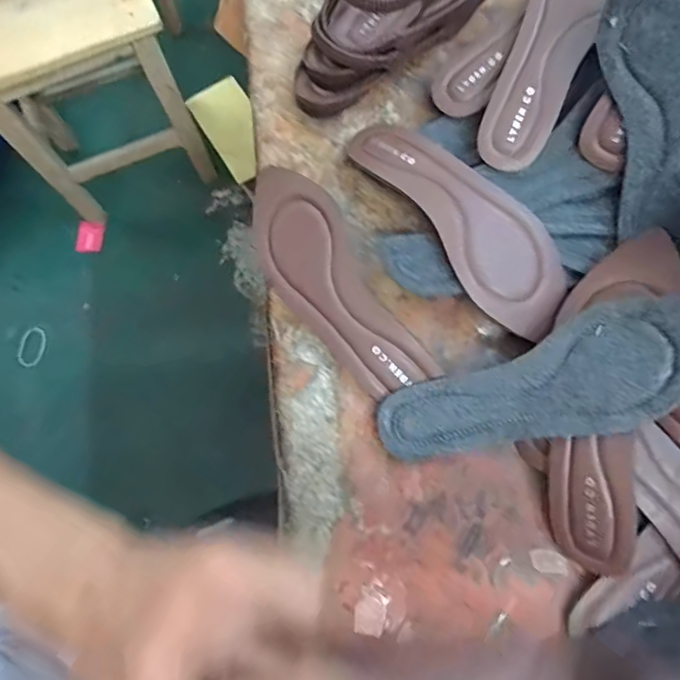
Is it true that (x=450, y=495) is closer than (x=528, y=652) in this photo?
No

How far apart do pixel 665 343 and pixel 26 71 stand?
90.3 cm

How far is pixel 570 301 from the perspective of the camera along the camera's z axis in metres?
0.42

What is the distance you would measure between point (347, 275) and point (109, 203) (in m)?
0.95

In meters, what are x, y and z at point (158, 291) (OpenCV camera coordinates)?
(-0.419, -0.122, 1.237)

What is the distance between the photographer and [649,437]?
42.0cm

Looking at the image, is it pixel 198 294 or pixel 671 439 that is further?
pixel 198 294

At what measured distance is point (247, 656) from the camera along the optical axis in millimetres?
242

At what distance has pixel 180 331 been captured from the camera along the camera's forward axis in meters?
1.21

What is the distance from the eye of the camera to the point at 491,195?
1.436ft

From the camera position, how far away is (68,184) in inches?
43.38

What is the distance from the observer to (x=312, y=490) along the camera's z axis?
1.418 ft

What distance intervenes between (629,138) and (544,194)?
0.07 m

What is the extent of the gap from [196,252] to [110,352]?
295 millimetres

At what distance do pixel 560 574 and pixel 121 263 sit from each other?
1120mm

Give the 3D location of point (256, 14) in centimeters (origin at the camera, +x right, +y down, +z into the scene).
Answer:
(-8.7, -34.2, 51.6)

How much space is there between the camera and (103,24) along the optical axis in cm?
76.2

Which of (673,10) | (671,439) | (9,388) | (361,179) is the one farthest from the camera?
(9,388)

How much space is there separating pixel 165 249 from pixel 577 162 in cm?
103.4

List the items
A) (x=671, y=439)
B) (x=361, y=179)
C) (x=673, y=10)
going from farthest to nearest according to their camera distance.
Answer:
(x=361, y=179) → (x=671, y=439) → (x=673, y=10)

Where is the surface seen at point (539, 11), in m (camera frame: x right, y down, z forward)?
(0.171, -0.281, 0.425)

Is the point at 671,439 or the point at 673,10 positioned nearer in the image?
the point at 673,10

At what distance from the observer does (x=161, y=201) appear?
4.029 ft
